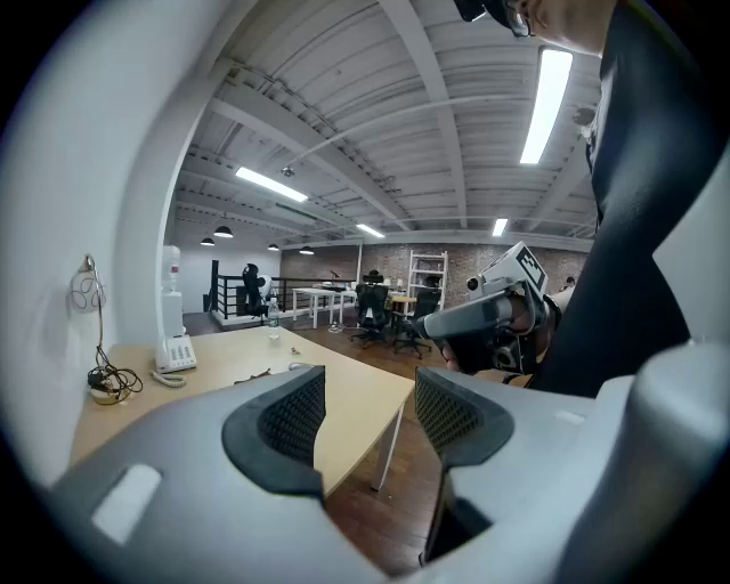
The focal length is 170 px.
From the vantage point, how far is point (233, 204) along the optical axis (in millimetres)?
3783

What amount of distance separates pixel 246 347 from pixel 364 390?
61.1cm

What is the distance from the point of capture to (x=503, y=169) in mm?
1880

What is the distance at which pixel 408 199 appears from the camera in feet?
11.652

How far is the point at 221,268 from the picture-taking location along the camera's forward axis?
14.387 ft

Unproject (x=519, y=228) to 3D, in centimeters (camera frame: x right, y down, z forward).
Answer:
(395.4, -152.8, 344.7)

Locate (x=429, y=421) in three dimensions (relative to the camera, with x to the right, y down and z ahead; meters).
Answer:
(0.033, 0.070, 0.074)

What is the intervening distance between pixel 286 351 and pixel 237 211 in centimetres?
509.5

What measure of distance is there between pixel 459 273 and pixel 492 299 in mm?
4900

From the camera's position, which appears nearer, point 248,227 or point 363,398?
point 363,398

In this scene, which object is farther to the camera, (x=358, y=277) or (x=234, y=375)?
(x=358, y=277)

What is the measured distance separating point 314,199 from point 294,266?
7.563ft

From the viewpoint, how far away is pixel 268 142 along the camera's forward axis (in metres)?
1.853

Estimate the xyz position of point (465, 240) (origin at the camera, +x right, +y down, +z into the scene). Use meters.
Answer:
(2.733, -1.310, 4.252)

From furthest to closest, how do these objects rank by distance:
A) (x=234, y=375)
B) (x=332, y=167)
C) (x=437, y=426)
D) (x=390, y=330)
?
(x=390, y=330) > (x=332, y=167) > (x=234, y=375) > (x=437, y=426)

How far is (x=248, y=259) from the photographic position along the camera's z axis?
4.968 m

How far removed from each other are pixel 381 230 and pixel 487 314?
5386mm

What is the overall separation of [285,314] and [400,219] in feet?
12.126

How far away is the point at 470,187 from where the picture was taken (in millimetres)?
2613

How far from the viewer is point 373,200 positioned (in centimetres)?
315.6

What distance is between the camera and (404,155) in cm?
218.1

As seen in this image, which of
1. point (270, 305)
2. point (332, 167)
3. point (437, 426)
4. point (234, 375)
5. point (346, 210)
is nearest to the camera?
point (437, 426)

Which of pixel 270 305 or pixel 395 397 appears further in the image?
pixel 270 305
